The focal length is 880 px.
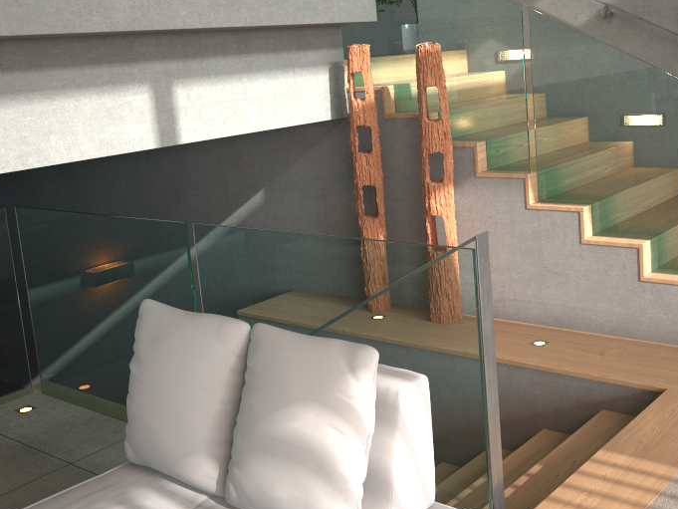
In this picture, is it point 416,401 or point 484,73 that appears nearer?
point 416,401

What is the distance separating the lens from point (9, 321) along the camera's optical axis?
454 centimetres

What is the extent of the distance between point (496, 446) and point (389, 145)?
270 centimetres

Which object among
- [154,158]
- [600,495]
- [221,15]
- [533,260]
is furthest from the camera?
[154,158]

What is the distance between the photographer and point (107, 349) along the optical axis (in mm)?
4159

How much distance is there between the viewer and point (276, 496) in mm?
2284

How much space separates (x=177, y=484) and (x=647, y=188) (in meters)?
2.90

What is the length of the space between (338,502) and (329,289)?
1032 mm

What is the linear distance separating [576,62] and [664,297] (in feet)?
4.25

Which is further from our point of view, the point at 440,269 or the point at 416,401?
the point at 440,269

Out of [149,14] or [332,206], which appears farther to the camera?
[332,206]

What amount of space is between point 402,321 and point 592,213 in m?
2.15

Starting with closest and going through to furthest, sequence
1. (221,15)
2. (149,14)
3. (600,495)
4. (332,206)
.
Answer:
(600,495) → (149,14) → (221,15) → (332,206)

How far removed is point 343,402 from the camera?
2202mm

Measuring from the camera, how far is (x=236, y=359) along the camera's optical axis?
2514 mm

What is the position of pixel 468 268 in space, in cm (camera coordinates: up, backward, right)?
(-4, -268, 40)

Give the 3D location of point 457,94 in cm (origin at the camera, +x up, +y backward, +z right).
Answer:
(94, -507, 69)

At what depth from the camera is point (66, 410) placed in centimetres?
440

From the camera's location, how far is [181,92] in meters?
4.57

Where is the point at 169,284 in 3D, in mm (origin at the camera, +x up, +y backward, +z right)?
(-122, -3725, -703)

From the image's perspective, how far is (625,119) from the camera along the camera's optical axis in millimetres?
4421

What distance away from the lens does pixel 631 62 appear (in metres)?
4.33

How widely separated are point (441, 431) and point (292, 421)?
31.4 inches
